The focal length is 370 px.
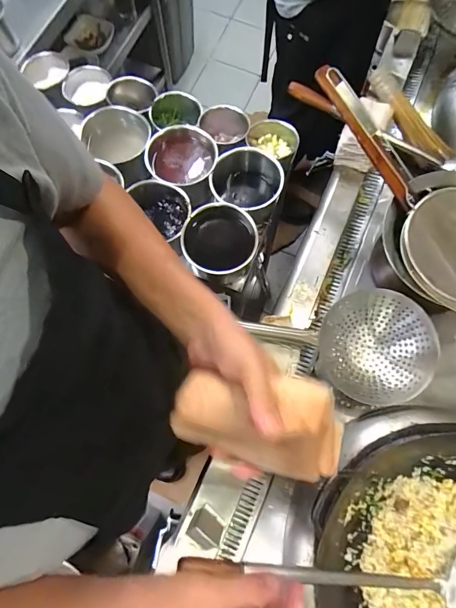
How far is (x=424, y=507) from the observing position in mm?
606

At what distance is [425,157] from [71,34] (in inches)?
46.85

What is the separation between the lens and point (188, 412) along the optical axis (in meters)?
0.327

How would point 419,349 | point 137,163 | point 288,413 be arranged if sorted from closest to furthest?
point 288,413 → point 419,349 → point 137,163

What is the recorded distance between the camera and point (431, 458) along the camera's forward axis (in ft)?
1.959

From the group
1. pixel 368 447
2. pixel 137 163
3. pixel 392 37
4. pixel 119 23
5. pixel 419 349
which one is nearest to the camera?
pixel 368 447

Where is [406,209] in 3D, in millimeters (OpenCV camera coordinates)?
(355, -188, 731)

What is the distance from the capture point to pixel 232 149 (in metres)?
0.809

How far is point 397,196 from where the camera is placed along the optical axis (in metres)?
0.729

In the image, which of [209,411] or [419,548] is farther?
[419,548]

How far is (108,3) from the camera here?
4.236ft

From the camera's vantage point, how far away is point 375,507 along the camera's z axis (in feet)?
1.992

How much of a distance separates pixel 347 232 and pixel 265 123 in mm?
328

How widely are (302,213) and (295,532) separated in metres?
1.237

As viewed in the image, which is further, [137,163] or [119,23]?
[119,23]

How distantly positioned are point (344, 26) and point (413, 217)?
0.557 meters

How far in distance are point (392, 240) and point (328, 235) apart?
0.527ft

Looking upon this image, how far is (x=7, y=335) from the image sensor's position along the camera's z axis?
213mm

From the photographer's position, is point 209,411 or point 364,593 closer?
point 209,411

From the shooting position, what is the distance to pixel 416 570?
576 millimetres

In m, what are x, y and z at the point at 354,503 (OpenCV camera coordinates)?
(0.201, 0.319, 0.586)

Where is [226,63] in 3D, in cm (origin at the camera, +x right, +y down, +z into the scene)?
(-1.1, -131.0, 200.5)

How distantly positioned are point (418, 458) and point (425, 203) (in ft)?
1.528
